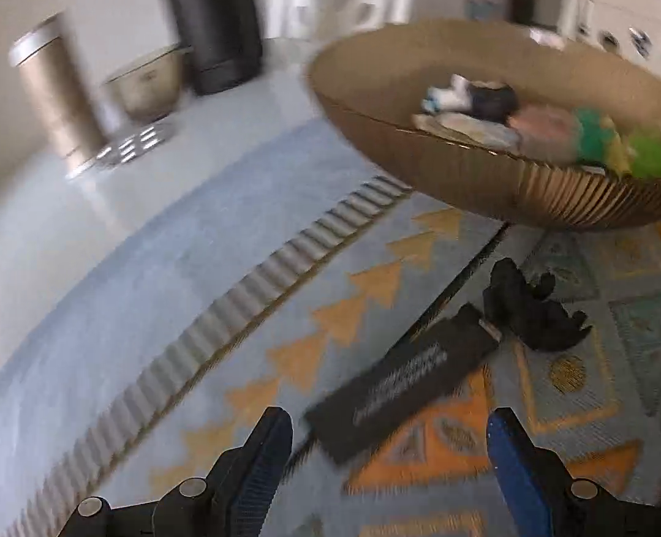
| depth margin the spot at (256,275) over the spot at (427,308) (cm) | 3 |
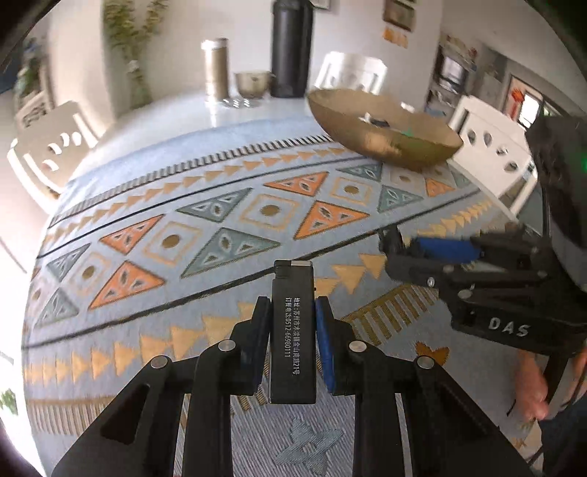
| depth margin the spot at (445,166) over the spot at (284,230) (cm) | 13 |
